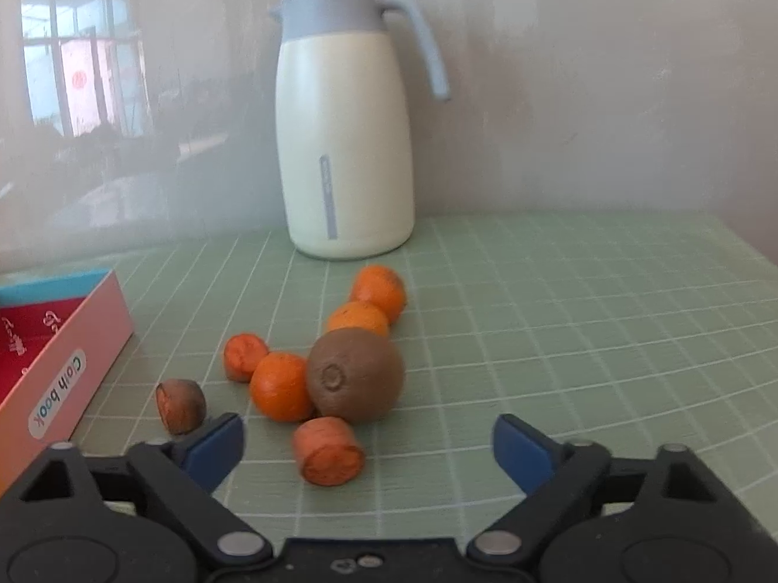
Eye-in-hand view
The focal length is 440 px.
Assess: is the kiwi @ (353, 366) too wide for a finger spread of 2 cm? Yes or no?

yes

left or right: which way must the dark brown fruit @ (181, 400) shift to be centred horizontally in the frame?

right

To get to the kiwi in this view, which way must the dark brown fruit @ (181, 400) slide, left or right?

right

